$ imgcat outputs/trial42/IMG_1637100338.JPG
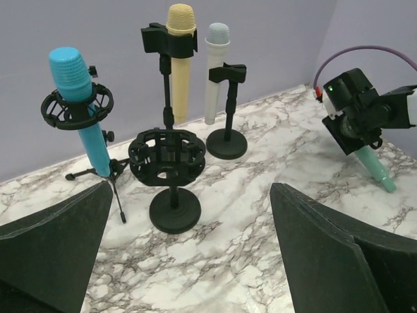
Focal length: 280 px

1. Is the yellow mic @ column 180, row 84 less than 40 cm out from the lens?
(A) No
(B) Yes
A
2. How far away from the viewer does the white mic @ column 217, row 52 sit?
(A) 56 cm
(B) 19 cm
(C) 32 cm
A
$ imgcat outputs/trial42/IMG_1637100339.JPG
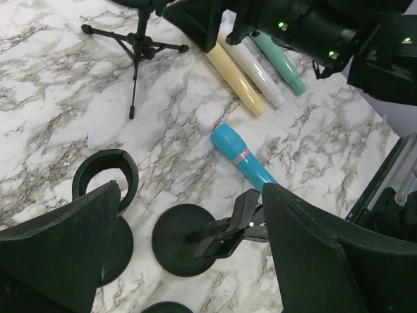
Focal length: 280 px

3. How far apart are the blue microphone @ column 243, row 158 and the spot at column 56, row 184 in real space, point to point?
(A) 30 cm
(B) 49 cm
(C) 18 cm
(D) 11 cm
A
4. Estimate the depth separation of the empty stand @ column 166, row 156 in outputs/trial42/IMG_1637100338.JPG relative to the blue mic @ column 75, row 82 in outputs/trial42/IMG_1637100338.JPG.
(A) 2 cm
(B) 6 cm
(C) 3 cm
B
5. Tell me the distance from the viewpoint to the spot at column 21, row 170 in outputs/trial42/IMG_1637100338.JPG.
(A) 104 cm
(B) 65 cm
B
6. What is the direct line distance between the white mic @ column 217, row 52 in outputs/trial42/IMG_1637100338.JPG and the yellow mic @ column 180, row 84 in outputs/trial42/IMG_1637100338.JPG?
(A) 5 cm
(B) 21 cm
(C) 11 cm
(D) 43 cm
C
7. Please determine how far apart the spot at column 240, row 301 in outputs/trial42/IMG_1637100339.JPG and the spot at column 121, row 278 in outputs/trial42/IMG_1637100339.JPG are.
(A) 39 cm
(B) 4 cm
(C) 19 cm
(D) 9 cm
C
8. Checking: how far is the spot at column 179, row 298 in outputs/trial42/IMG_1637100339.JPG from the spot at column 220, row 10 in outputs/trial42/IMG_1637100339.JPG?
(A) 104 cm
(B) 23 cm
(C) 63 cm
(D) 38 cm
D
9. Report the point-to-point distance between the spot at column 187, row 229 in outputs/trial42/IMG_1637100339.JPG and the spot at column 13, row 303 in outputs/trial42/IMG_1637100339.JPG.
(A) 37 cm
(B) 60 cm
A
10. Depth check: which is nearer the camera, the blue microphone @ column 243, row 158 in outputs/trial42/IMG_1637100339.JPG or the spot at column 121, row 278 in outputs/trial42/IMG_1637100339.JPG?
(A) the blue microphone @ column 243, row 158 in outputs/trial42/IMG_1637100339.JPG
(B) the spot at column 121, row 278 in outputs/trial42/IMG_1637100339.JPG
B
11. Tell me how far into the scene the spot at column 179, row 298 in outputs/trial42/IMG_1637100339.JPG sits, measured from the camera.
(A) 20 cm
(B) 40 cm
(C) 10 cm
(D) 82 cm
B
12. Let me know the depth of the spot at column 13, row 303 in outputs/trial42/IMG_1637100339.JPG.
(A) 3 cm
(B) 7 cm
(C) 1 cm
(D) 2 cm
B
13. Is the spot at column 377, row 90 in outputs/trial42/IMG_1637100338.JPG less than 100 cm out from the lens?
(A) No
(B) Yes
B
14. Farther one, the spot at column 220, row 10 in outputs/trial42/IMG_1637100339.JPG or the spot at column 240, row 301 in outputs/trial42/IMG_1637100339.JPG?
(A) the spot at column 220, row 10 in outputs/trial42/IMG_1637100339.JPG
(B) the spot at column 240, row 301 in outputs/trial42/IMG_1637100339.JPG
B
